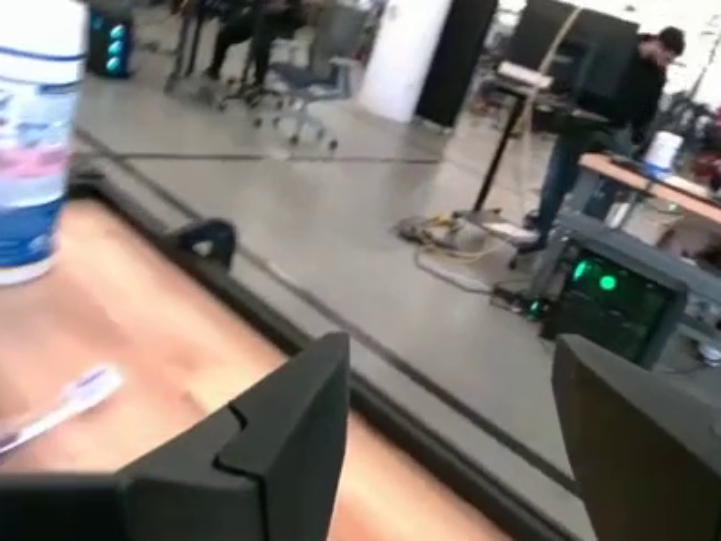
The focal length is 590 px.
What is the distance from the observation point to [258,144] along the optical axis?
4380 mm

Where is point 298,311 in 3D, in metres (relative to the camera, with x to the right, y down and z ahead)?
(-0.242, 0.162, 2.384)

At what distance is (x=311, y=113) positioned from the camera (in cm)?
563.6

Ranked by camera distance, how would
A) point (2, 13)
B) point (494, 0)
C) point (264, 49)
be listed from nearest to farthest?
point (2, 13) → point (264, 49) → point (494, 0)

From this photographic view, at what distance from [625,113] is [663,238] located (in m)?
0.785

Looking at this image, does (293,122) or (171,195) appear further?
(293,122)

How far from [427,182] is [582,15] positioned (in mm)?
1914

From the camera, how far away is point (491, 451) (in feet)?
6.340

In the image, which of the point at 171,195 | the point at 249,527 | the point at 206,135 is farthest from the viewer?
the point at 206,135

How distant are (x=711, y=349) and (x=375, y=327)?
1.923 m

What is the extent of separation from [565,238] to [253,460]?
307.9 cm

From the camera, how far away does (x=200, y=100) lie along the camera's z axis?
16.469 feet

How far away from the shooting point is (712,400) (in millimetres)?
2680

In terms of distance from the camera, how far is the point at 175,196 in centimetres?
306.2

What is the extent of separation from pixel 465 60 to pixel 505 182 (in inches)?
91.95

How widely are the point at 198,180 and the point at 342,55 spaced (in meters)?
2.048

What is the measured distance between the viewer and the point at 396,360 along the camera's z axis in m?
2.268

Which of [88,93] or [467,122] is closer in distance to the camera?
[88,93]

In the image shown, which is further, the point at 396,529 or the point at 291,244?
the point at 291,244

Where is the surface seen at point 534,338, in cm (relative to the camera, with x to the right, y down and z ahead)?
(83.8, 32.6, 279.8)

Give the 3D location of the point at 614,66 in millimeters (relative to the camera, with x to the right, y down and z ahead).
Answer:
(1375, -1105, 3081)

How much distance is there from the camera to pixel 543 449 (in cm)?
202.9

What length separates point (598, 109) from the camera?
3.226 m
